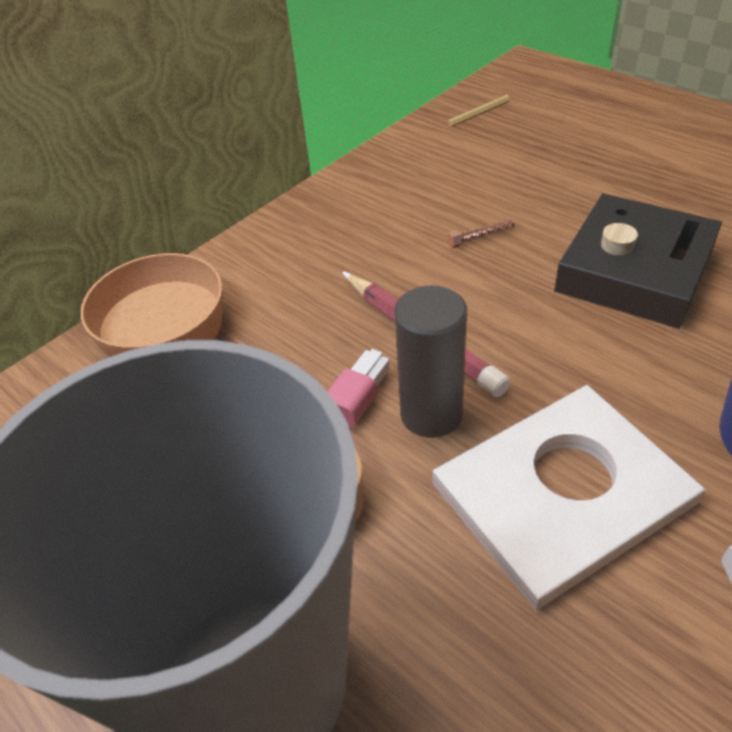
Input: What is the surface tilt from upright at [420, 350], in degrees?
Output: 0
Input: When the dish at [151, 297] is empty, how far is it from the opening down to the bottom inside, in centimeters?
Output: 1.5
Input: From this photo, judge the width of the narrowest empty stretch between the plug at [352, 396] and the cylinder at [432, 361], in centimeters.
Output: 1.1
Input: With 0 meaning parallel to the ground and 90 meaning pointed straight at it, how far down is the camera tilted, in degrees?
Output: 47
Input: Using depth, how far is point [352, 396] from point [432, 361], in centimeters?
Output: 4.9
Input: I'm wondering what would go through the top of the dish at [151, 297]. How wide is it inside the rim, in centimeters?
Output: 6.4
